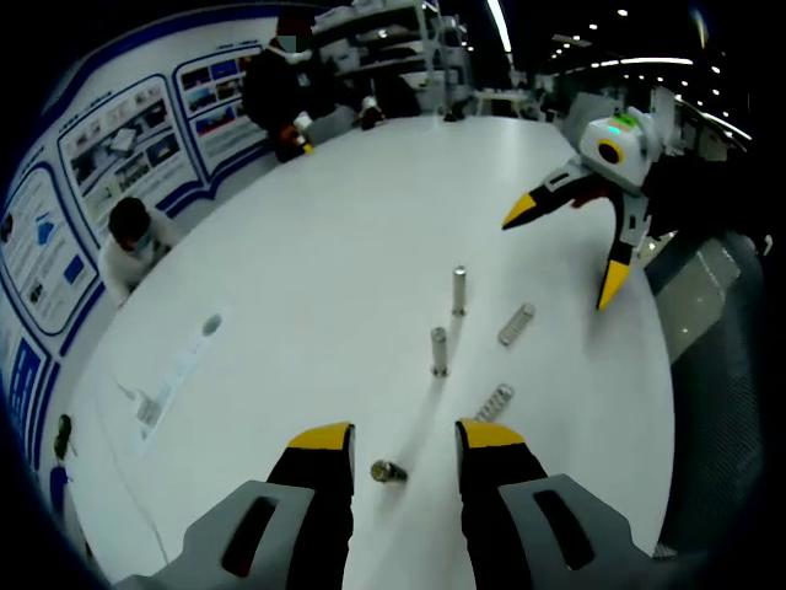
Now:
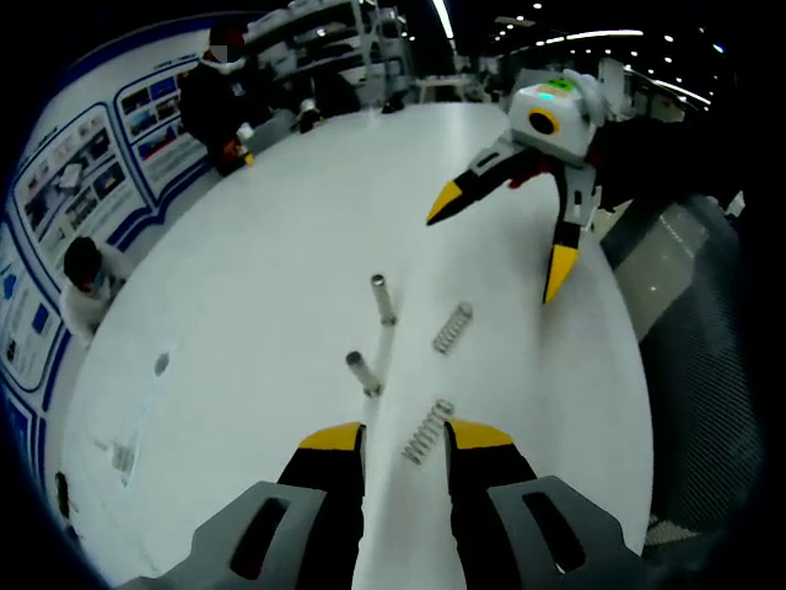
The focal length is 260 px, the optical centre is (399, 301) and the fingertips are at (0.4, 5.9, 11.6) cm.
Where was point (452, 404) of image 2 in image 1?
[513, 390]
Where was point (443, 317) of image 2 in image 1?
[508, 314]
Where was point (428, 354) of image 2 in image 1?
[492, 345]
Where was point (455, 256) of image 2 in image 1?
[518, 261]
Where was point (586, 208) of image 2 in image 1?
[638, 232]
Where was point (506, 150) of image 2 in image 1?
[575, 172]
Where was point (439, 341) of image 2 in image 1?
[503, 334]
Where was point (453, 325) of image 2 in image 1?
[516, 322]
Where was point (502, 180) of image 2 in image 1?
[568, 198]
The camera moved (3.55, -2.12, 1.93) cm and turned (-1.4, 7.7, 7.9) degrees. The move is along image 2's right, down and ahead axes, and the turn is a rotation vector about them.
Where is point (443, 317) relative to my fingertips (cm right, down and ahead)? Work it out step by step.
In image 1: (508, 314)
Lens distortion: too large to triangulate
Estimated depth ≈ 24.9 cm
Right of the camera = (x - centre x) · depth / focal length = (443 - 399) · 24.9 / 260 = 4.2 cm
Down from the camera = (y - centre y) · depth / focal length = (317 - 301) · 24.9 / 260 = 1.5 cm
From the fingertips = (right, down, depth) - fingertips = (4.2, 1.5, 24.9) - (0.4, 5.9, 11.6) = (3.8, -4.4, 13.3) cm
Between the fingers? no
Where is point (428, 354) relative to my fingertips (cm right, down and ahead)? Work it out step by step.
In image 1: (492, 345)
Lens distortion: too large to triangulate
Estimated depth ≈ 22.6 cm
Right of the camera = (x - centre x) · depth / focal length = (428 - 399) · 22.6 / 260 = 2.5 cm
Down from the camera = (y - centre y) · depth / focal length = (354 - 301) · 22.6 / 260 = 4.6 cm
From the fingertips = (right, down, depth) - fingertips = (2.5, 4.6, 22.6) - (0.4, 5.9, 11.6) = (2.1, -1.3, 11.0) cm
Between the fingers? no
